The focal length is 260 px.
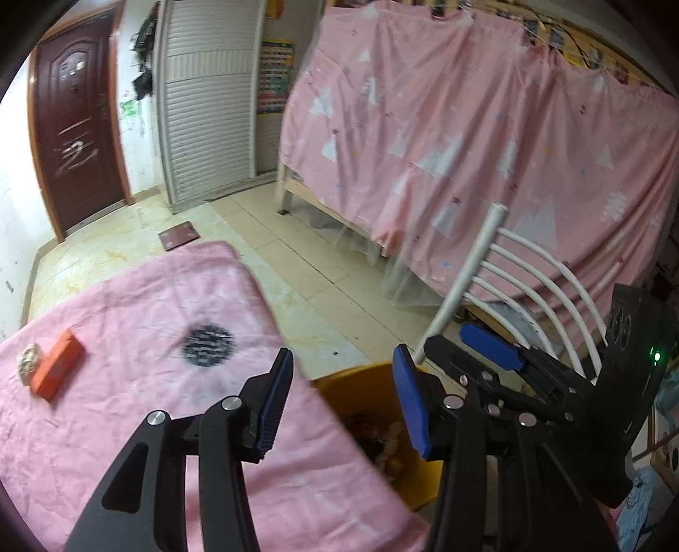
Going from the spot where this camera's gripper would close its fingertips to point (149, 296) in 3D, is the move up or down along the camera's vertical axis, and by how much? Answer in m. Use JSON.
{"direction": "up", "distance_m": 0.027}

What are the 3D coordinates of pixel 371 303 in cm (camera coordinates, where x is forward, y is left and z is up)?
(127.5, -14.6, -6.9)

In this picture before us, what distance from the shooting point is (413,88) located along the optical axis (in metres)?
0.844

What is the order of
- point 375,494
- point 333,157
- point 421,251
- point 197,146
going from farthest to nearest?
point 197,146 → point 333,157 → point 421,251 → point 375,494

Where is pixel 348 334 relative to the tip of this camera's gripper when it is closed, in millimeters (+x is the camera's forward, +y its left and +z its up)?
(1002, -30, -162)

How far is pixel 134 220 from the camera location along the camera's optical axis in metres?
1.521

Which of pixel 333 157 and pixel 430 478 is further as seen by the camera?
pixel 333 157

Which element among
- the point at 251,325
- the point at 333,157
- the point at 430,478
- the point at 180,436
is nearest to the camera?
the point at 180,436

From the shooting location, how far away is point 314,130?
3.985 ft

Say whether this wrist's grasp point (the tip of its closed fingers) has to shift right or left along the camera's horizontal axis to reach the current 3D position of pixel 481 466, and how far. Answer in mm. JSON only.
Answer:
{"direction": "right", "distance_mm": 36}

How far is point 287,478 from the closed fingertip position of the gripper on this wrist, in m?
0.109

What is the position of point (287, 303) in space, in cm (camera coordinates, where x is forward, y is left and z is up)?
(120.0, 24.9, -6.7)

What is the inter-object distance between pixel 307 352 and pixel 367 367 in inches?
29.06

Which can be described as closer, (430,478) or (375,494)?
(375,494)

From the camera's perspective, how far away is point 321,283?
1.319 metres

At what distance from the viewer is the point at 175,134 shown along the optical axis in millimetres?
1246

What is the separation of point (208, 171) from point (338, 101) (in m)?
1.132

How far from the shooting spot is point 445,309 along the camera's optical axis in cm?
47.7

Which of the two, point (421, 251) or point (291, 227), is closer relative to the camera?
point (421, 251)

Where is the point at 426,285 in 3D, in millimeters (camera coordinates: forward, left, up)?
(1153, -389, 16)

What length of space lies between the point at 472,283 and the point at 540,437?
0.417 meters

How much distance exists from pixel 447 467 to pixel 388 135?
1254 mm

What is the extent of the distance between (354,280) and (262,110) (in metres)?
1.533

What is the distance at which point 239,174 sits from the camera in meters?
1.842

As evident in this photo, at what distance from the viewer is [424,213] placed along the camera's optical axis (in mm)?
1003

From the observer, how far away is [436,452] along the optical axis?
0.062 metres

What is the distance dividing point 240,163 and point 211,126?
0.426 metres
